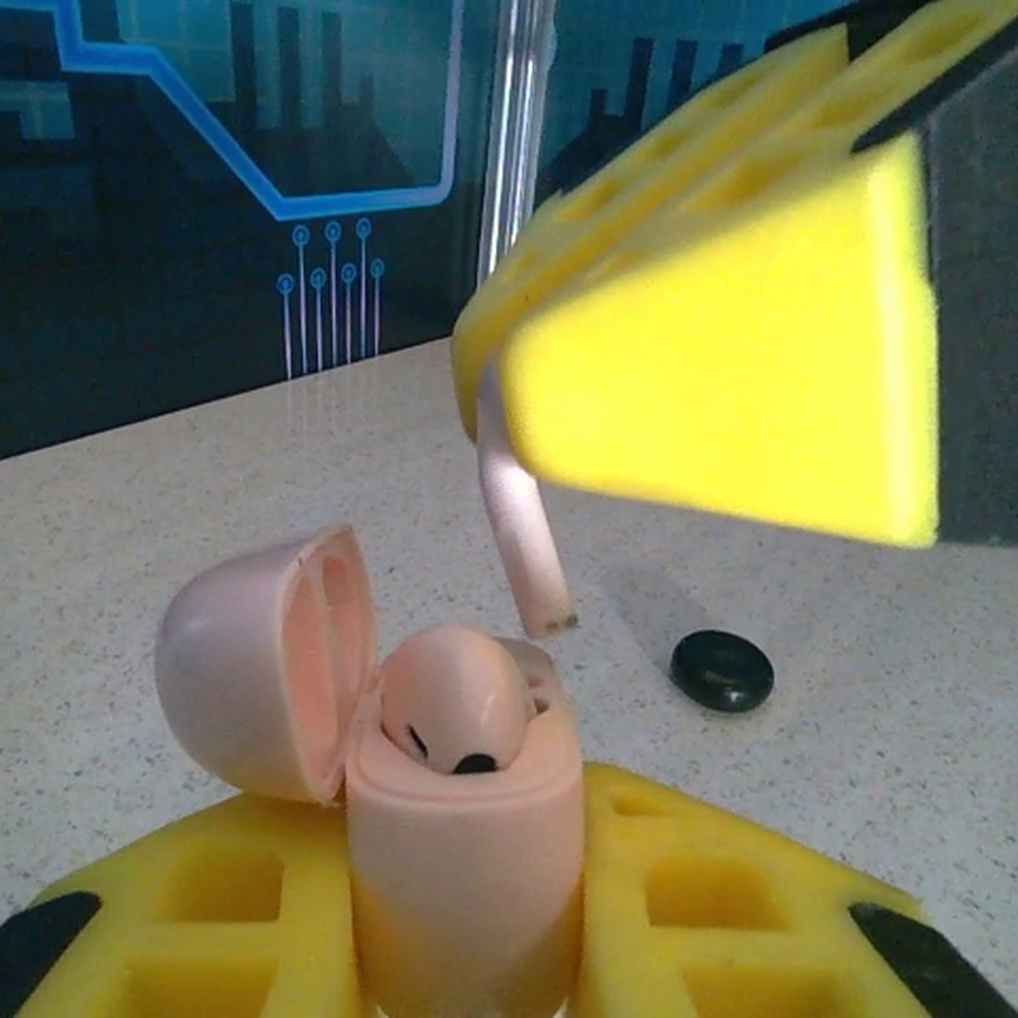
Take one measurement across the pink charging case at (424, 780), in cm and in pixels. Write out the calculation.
Physical size ≈ 4.3 cm
Edges: (258, 554), (571, 980)
Apparent size = √((571 - 258)² + (980 - 554)²) = 529 px
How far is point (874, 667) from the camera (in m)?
0.437
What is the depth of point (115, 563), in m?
0.473
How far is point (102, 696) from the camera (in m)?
0.377
